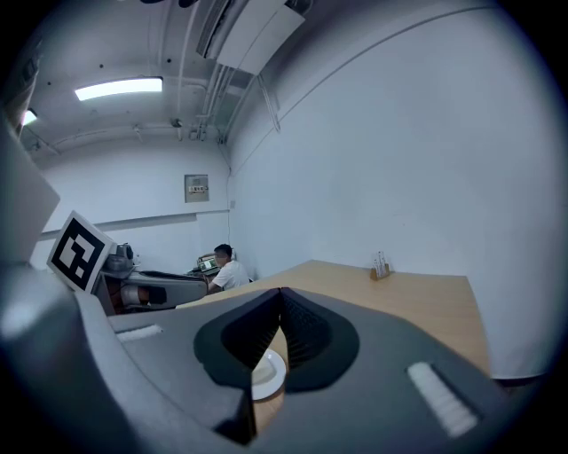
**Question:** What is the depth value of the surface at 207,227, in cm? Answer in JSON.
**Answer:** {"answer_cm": 211.3}

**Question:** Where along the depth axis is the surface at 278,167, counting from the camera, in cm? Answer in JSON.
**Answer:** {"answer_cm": 119.1}

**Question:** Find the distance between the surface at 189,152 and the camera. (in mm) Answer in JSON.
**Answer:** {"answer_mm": 1861}

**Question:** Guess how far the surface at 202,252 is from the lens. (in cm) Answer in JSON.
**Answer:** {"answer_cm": 207.5}

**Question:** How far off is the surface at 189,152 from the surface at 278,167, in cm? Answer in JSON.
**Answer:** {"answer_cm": 183.4}

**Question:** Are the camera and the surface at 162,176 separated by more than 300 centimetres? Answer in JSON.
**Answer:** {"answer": false}

